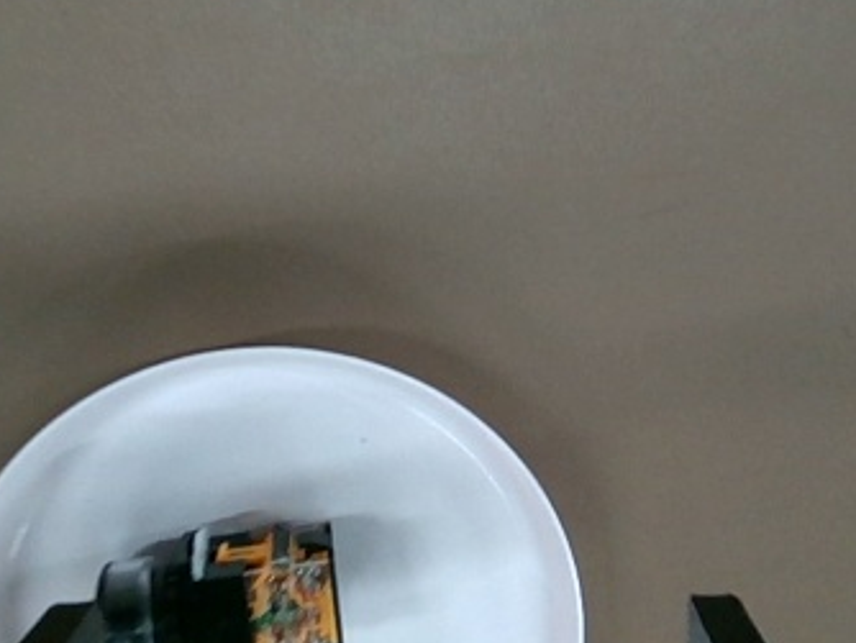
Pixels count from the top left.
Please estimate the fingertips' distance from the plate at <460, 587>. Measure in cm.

Approximately 15.1 centimetres.

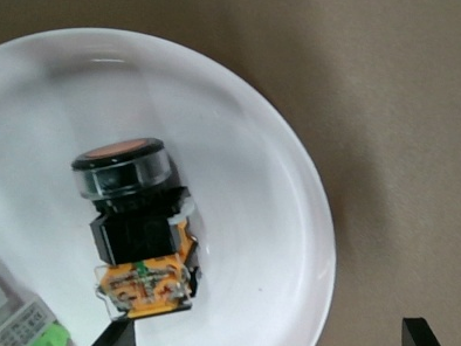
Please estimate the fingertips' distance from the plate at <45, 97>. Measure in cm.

Approximately 13.0 centimetres.

